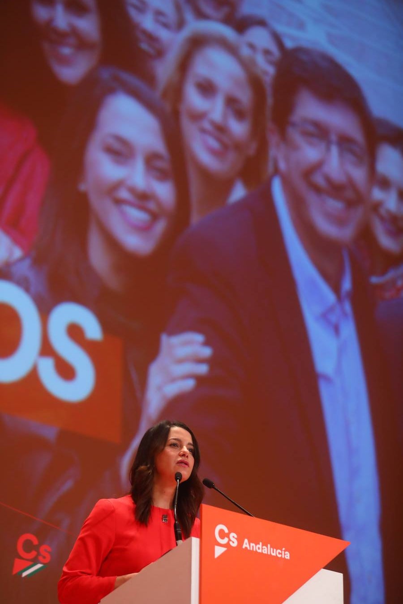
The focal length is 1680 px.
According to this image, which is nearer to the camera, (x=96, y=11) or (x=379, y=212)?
(x=96, y=11)

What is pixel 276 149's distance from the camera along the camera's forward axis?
971cm

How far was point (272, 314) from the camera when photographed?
9102 mm

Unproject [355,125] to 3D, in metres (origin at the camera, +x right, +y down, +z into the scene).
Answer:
(0.98, -1.12, 10.61)

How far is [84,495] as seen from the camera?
7.17 meters

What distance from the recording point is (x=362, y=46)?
36.7 ft

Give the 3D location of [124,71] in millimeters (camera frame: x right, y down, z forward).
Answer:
(-395, -1180, 8562)

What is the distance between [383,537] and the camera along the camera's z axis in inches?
357

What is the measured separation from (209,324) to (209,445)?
70 cm

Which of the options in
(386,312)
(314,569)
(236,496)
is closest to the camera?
(314,569)

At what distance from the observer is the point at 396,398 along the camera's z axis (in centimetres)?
989

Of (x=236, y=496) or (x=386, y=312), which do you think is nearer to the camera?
(x=236, y=496)

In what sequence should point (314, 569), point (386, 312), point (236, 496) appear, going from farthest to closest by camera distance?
point (386, 312), point (236, 496), point (314, 569)

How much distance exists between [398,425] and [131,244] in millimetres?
2376

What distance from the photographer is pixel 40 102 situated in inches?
314

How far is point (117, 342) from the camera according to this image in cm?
780

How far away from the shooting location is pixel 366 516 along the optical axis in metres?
9.02

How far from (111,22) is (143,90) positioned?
39 centimetres

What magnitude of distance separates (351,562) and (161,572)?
4785mm

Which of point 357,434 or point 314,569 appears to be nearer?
point 314,569

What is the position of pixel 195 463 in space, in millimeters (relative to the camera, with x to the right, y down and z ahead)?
(-21, 554, 5746)

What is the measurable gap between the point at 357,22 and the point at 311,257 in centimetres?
232

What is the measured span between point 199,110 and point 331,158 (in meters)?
1.35
